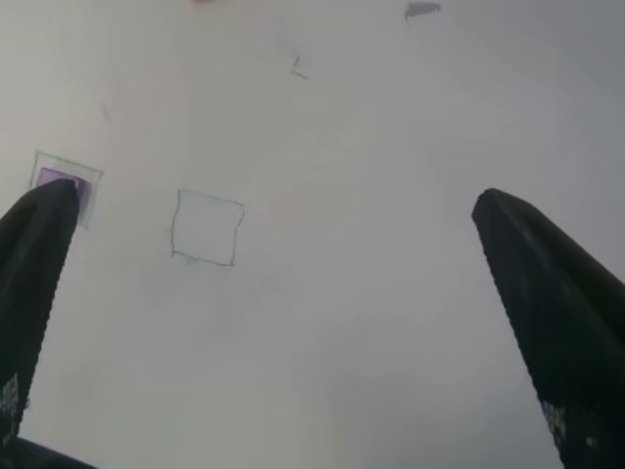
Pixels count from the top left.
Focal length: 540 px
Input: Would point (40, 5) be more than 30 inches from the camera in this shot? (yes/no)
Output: no
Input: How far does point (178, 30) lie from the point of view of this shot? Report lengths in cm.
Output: 39.6
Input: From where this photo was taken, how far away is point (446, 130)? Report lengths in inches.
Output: 16.7
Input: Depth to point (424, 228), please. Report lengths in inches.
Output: 16.5
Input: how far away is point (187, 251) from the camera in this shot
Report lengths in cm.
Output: 39.2
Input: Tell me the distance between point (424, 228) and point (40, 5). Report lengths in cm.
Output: 33.6
